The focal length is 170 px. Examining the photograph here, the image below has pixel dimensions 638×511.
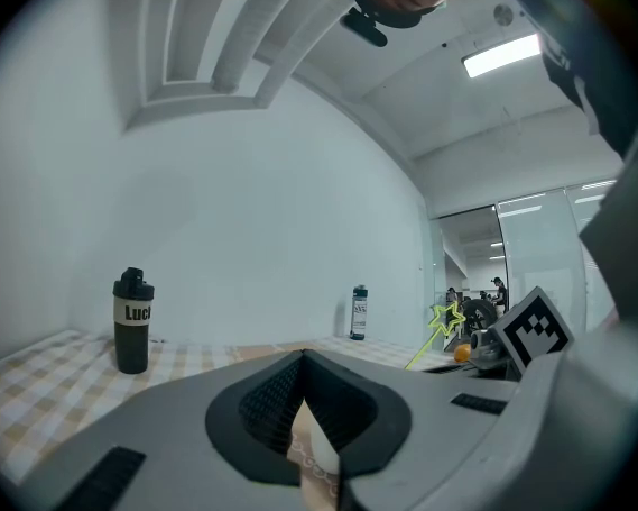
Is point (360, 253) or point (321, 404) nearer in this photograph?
point (321, 404)

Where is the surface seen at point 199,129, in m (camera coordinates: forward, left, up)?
(0.502, 0.473, 0.518)

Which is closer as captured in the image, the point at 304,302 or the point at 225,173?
the point at 225,173

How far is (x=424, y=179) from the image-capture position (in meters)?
2.572

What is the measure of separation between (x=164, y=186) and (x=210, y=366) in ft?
1.894

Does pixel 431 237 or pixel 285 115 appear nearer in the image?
pixel 285 115

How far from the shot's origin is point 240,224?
0.579 meters

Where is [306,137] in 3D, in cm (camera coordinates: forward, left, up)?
(86.3, 6.2, 67.7)

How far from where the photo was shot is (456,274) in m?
3.885

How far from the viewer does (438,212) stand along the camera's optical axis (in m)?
2.394

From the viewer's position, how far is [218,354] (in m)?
0.398

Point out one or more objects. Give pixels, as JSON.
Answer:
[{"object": "ceiling strip lamp", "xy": [502, 54]}]

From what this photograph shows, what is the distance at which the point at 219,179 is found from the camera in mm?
544

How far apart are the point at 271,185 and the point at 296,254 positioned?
0.316 m

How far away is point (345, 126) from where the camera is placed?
1160mm

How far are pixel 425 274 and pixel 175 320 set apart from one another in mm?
2137

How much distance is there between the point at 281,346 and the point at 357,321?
1.242ft

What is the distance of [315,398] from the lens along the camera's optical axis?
8.0cm
